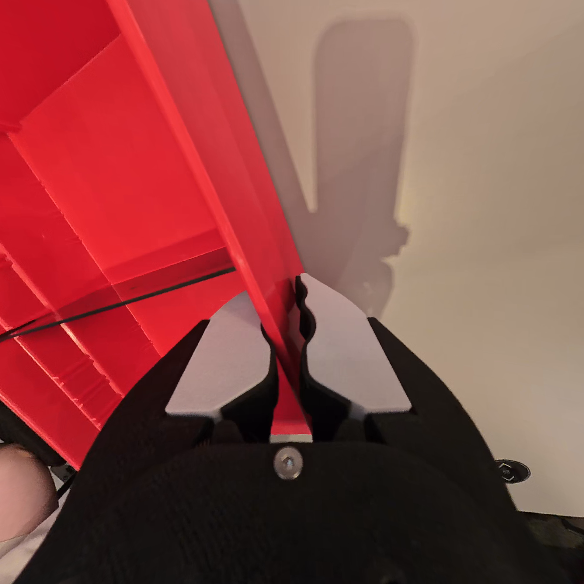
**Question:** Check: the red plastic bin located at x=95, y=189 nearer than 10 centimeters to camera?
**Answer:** no

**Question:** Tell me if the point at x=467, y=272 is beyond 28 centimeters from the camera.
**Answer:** no

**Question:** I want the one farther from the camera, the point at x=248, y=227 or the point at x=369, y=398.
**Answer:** the point at x=248, y=227

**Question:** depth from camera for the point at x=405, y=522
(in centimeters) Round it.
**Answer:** around 4 centimeters

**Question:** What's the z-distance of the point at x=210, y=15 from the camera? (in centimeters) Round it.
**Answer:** around 11 centimeters

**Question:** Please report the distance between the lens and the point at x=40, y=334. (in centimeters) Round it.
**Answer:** around 18 centimeters

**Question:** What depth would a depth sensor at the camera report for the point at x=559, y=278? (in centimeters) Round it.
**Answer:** around 15 centimeters

